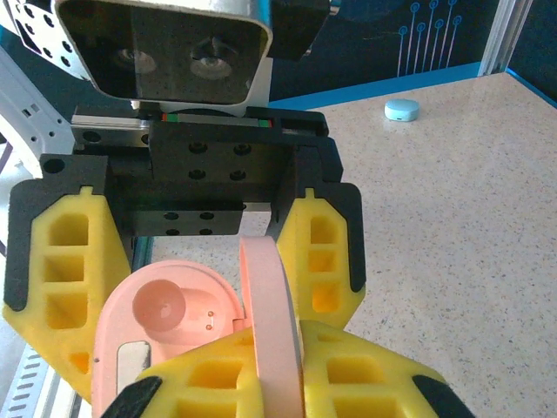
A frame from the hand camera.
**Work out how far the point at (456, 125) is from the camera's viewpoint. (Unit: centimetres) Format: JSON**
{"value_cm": 59.4}

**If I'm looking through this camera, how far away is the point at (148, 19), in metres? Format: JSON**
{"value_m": 0.078}

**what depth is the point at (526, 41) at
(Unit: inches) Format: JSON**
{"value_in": 26.3}

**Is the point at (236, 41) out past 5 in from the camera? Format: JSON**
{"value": false}

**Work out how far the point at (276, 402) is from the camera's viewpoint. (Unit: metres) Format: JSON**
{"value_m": 0.062}

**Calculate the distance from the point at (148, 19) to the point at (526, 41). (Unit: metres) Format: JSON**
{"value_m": 0.838}

